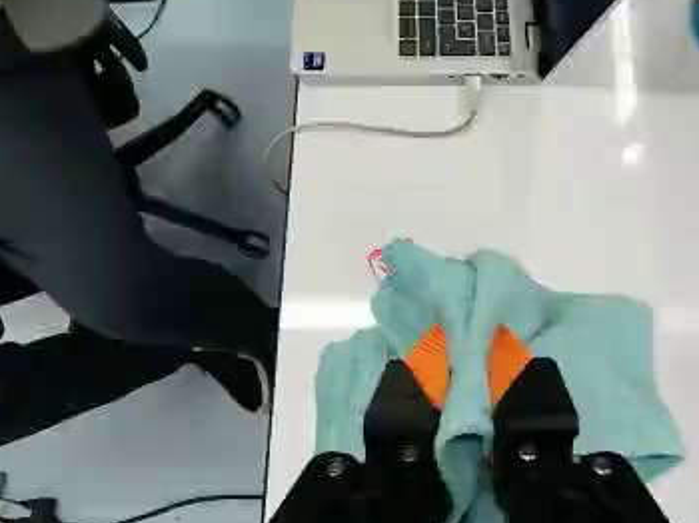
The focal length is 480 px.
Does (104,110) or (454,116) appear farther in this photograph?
(104,110)

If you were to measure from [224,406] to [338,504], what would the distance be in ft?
3.684

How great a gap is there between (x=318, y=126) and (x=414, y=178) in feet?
0.319

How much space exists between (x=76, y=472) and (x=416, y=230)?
1.135m

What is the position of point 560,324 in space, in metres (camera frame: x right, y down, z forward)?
(0.081, 0.025, 0.173)

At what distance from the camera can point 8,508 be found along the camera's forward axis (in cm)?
120.4

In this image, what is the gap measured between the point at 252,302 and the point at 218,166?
0.575 meters

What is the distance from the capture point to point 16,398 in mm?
775

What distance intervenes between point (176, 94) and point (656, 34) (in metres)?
1.272

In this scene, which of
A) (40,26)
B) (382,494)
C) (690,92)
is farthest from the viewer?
(40,26)

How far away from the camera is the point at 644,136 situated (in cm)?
38.6

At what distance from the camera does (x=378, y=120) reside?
0.430m

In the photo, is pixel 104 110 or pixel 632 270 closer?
pixel 632 270

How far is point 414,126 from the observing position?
0.423 meters

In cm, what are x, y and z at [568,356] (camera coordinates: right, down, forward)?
(8.1, 3.6, 16.6)

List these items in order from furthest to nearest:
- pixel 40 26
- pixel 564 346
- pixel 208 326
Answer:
pixel 208 326 → pixel 40 26 → pixel 564 346

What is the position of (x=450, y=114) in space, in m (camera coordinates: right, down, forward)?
(0.090, -0.132, 0.421)

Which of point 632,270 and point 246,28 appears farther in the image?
point 246,28

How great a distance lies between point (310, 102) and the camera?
1.458 ft

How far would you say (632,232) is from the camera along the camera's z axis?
0.366m

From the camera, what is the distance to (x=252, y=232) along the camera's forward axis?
4.019 feet

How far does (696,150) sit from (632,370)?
0.329m

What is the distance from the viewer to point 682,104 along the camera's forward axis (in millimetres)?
388
